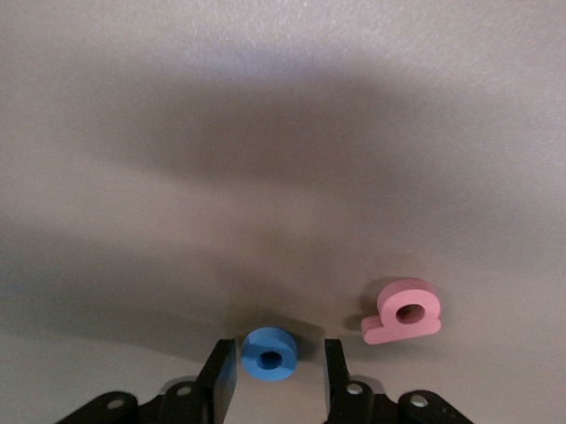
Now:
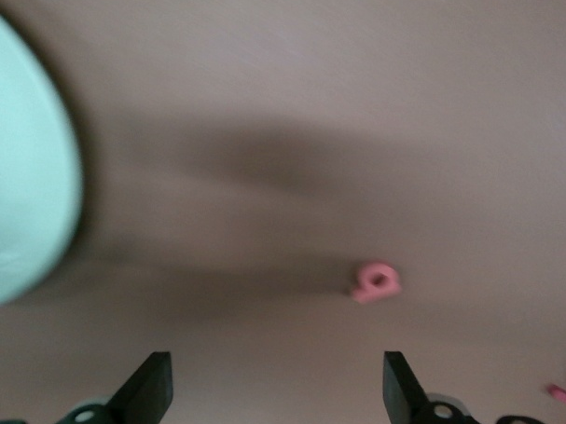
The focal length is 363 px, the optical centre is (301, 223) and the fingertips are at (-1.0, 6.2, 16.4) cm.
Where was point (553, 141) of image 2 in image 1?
out of view
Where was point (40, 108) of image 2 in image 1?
out of view
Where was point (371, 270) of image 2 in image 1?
[403, 295]
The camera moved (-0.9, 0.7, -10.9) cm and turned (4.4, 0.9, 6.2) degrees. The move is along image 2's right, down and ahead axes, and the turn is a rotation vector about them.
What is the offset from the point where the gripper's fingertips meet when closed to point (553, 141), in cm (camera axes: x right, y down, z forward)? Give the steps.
Match in image 1: out of view, so can't triangulate
Depth ≈ 23.5 cm
Right of the camera ≈ 16.5 cm
Down from the camera ≈ -5.4 cm
Offset = (right, down, depth) − fingertips = (16.5, -5.4, 23.5) − (-1.0, 6.2, 16.4) = (17.5, -11.6, 7.1) cm
Would the fingertips close on that exact spot? no
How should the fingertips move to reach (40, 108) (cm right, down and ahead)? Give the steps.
Match in image 1: out of view, so can't triangulate
Depth ≈ 18.7 cm
Right of the camera ≈ -13.6 cm
Down from the camera ≈ -6.0 cm
Offset = (right, down, depth) − fingertips = (-13.6, -6.0, 18.7) − (-1.0, 6.2, 16.4) = (-12.6, -12.2, 2.3) cm
Would the fingertips close on that exact spot? no
